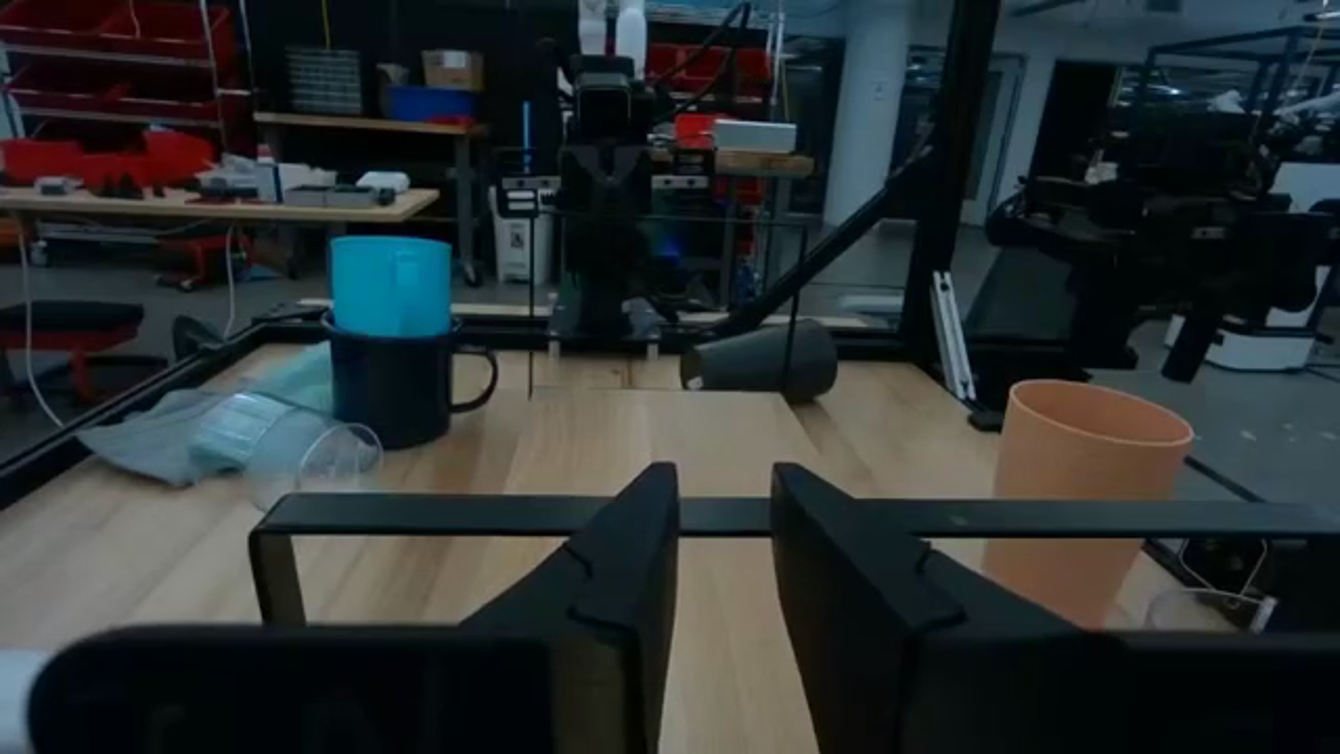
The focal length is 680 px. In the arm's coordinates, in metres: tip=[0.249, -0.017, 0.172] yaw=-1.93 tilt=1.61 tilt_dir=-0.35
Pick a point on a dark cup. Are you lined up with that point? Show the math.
Dark cup: at (392, 369)
Where the gripper would land if lowered vertically: below the picture
Error right in the picture ≈ -0.211 m
Error up in the picture ≈ 0.368 m
Picture right, in the arm's axes = (cos(yaw), sin(yaw)) = (cos(-1.93), sin(-1.93)) = (-0.352, -0.936)
Picture up, in the arm's axes = (-sin(yaw), cos(yaw)) = (0.936, -0.352)
Move = error right × picture right + error up × picture up = -0.211 × (-0.352, -0.936) + 0.368 × (0.936, -0.352) = (0.419, 0.068) m
New position = tip + move = (0.249, -0.017) + (0.419, 0.068) = (0.668, 0.051) m
Distance to move = √(0.419² + 0.068²) = 0.424 m
Lined up (within 0.02 m)? 0.424 ≥ 0.02, so no
